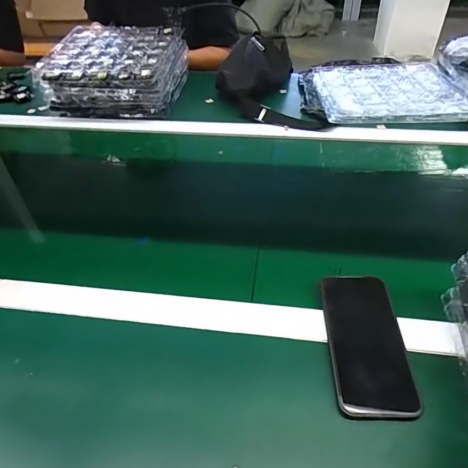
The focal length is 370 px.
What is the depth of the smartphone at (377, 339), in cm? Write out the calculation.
Edges: (359, 277), (382, 418)
Real size parallel to the image plane ≈ 15.5 cm
Size in the image = √((382 - 359)² + (418 - 277)²) = 143 px
Distance = focal length × real size / size in the image = 370 × 15.5 / 143 = 40.1 cm
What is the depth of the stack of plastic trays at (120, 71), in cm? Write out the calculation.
Edges: (33, 69), (187, 75)
Real size parallel to the image plane ≈ 36.2 cm
Size in the image = √((187 - 33)² + (75 - 69)²) = 154 px
Distance = focal length × real size / size in the image = 370 × 36.2 / 154 = 87.0 cm
